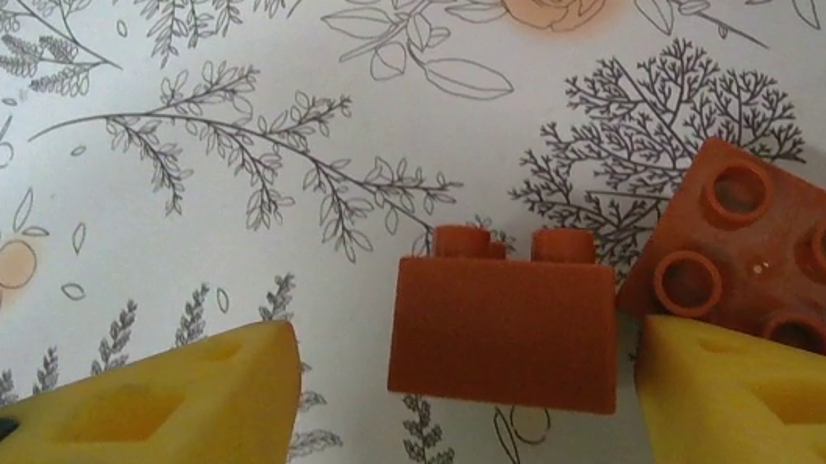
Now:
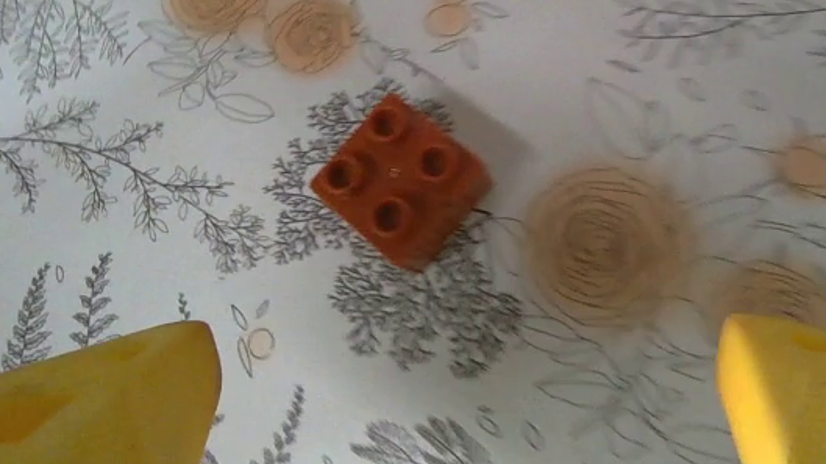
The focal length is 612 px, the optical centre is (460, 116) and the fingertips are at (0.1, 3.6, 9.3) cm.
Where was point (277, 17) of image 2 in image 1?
out of view
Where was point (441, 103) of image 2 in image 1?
[769, 78]
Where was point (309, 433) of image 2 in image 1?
out of view
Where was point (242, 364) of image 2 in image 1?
[504, 450]
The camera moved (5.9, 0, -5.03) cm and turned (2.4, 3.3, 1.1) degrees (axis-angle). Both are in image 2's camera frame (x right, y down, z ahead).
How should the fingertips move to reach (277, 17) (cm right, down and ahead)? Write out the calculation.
Match in image 1: out of view, so can't triangulate
Depth by eye ≈ 19.3 cm
Right of the camera = (x - centre x) · depth / focal length = (277 - 460) · 19.3 / 612 = -5.8 cm
Down from the camera = (y - centre y) · depth / focal length = (17 - 116) · 19.3 / 612 = -3.1 cm
From the fingertips = (right, down, depth) - fingertips = (-5.8, -3.1, 19.3) - (0.1, 3.6, 9.3) = (-5.9, -6.7, 10.0) cm
Would the fingertips close on that exact spot? no
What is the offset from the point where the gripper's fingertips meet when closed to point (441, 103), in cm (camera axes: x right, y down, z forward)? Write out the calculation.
Match in image 1: (769, 78)
Lens distortion: small
Corrected for the turn = (769, 78) rotated by (-2.4, -3.3, -1.1) degrees = (725, 99)
Shift in x = 725 - 441 = 284 px
Pixels from centre = 725 - 460 = 265 px
Depth = (focal length · move right - pixels from centre · move ahead) / shift = (612 · 5.9 - 265 · (-5.03)) / 284 = (3610.8 - (-1332.95)) / 284 = 4943.75 / 284 = 17.4 cm
Right of the camera = (x - centre x) · depth / focal length = (441 - 460) · 17.4 / 612 = -0.5 cm
Down from the camera = (y - centre y) · depth / focal length = (103 - 116) · 17.4 / 612 = -0.4 cm
From the fingertips = (right, down, depth) - fingertips = (-0.5, -0.4, 17.4) - (0.1, 3.6, 9.3) = (-0.6, -4.0, 8.1) cm
Would the fingertips close on that exact spot? no
